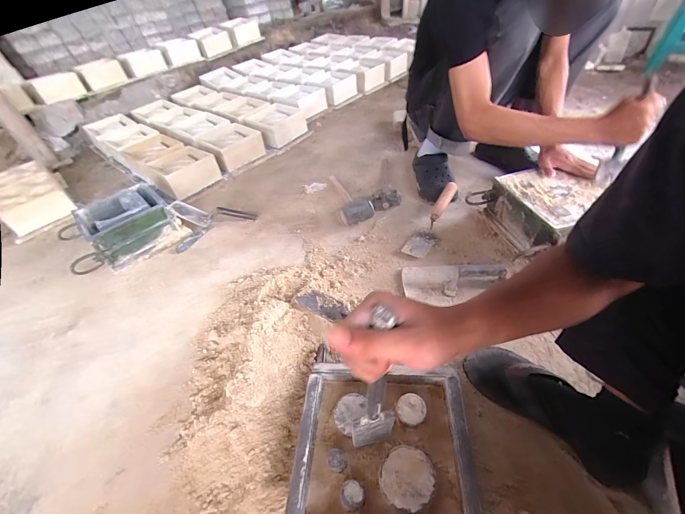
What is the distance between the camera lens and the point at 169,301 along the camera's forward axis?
785mm

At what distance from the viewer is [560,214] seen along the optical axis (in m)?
0.70

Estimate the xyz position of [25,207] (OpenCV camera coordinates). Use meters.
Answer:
(-1.055, -0.165, 1.005)

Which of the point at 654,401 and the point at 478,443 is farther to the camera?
the point at 478,443

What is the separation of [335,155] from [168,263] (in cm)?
74.6

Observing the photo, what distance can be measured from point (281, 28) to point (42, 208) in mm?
1717

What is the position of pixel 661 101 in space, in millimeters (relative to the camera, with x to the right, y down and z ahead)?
(617, -300, 580)

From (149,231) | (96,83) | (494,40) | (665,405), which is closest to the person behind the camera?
(665,405)

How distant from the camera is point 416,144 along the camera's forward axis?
115.7 cm

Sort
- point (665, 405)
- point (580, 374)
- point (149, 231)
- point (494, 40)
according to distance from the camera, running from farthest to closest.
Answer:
point (149, 231) > point (494, 40) > point (580, 374) > point (665, 405)

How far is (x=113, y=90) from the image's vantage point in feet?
4.70

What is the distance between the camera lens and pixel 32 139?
4.166 ft

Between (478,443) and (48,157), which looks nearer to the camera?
(478,443)

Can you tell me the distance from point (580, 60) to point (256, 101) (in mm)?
1221

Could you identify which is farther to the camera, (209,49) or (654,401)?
(209,49)

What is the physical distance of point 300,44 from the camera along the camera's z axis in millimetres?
2009

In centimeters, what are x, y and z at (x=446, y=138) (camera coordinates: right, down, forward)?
(30.3, -34.6, 87.5)

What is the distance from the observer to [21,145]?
1244mm

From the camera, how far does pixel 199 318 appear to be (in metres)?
0.75

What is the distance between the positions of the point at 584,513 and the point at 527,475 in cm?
7.9

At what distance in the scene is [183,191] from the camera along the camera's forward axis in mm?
1091

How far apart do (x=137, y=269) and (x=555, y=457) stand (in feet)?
3.41

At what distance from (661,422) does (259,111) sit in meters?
1.49
